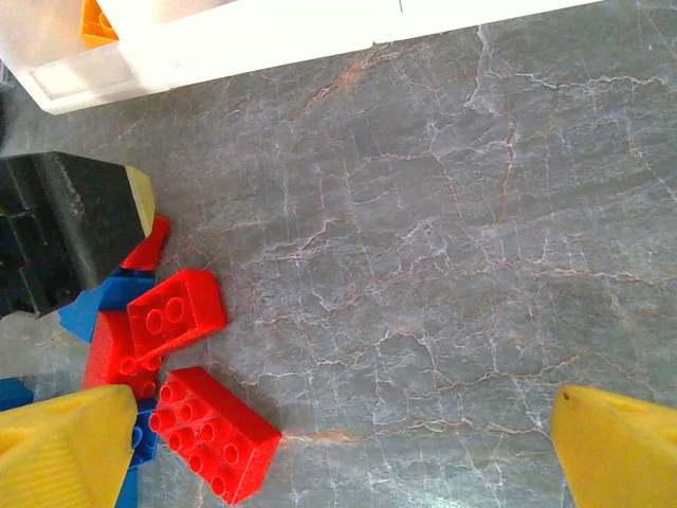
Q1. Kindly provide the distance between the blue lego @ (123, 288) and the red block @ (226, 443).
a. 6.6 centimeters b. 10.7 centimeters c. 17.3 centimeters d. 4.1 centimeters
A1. b

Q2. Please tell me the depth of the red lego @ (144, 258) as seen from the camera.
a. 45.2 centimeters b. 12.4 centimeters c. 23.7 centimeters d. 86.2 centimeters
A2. c

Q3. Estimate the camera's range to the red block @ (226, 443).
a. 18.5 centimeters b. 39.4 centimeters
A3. a

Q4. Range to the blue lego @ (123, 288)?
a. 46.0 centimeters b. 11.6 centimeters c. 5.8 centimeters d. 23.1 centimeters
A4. d

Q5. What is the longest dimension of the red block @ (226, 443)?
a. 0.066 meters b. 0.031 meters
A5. a

